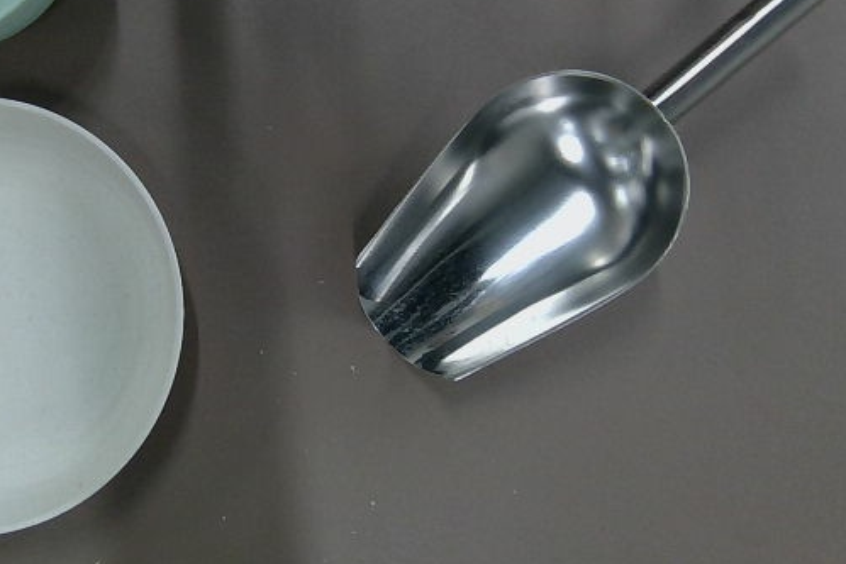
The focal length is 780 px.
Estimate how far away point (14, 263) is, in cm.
37.8
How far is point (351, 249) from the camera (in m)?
0.368
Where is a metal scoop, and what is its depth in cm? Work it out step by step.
Location: (553, 202)
Edges: (577, 71), (669, 244)
Size in pixels = √((669 - 577)² + (244 - 71)²) = 196 px
Real size ≈ 8.0 cm
Distance from the camera = focal length × real size / size in pixels = 780 × 8.0 / 196 = 31.8 cm
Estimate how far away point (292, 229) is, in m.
0.370
